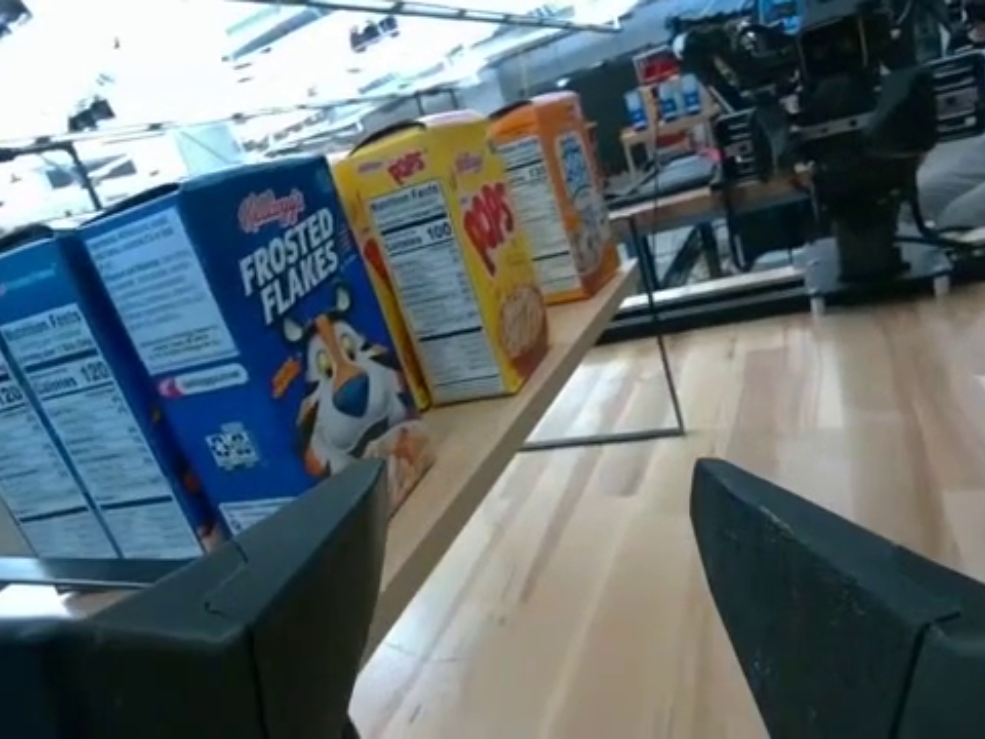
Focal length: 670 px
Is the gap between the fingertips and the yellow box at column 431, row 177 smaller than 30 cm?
Yes.
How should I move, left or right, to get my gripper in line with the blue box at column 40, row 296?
Left, no doubt.
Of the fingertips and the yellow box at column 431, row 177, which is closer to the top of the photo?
The yellow box at column 431, row 177 is closer to the top edge than the fingertips.
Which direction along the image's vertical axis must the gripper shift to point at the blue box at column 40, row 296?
It's up.
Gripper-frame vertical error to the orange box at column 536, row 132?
It's 5.6 cm up in the gripper's frame.
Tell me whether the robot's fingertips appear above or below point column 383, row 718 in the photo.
The robot's fingertips appear above point column 383, row 718 in the photo.
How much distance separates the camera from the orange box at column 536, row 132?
I'd estimate 38.9 cm.
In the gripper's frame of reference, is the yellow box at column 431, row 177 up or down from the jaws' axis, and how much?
Go 3.9 cm up.
